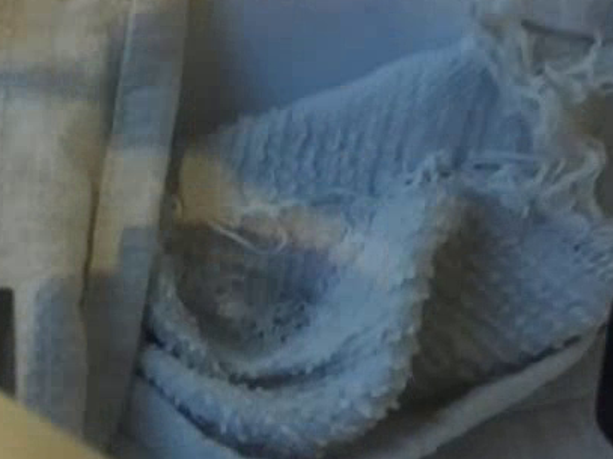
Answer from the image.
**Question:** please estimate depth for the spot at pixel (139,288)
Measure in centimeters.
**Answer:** 24.8 cm

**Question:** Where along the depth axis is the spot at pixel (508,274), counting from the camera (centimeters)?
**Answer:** 26.1 cm

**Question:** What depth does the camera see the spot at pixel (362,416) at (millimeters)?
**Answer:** 246 mm

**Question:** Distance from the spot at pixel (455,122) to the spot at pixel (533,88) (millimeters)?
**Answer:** 18 mm

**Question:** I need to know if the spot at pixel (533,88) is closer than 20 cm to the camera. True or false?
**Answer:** false

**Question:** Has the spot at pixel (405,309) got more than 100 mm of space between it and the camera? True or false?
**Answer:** true

